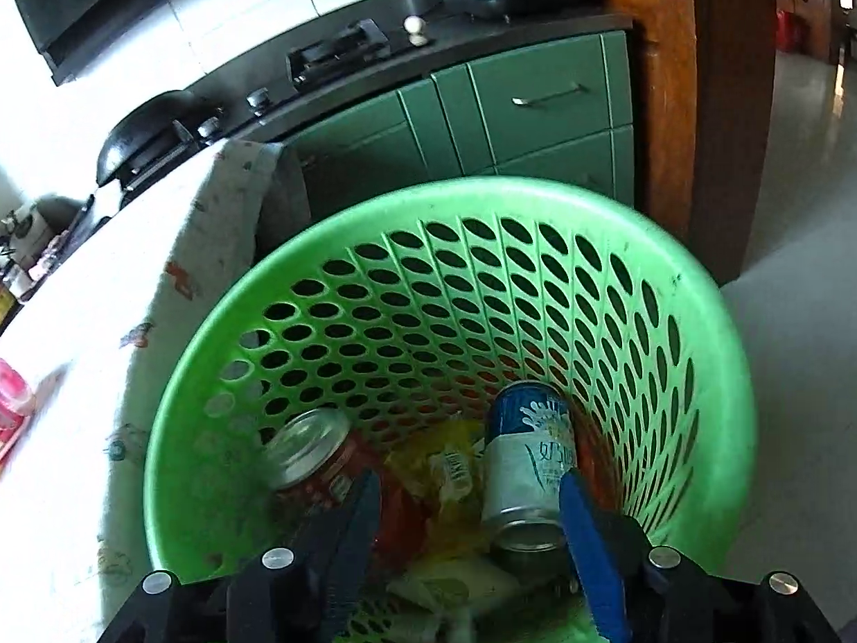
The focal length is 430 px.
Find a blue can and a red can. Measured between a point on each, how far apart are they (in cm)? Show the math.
Blue can: pixel (531, 438), depth ≈ 27.2 cm
Red can: pixel (315, 460), depth ≈ 23.3 cm
Gap in the image plane ≈ 12.9 cm
Depth gap = 27.2 - 23.3 = 3.9 cm
Straight-line distance = sqrt(gap in the image plane^2 + depth gap^2) = sqrt(12.9^2 + 3.9^2) = 13.5 cm
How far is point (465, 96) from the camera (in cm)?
59.9
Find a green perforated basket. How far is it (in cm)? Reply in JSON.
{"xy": [400, 313], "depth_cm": 29.2}
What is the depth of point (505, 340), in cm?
31.0
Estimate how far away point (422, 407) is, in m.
0.35
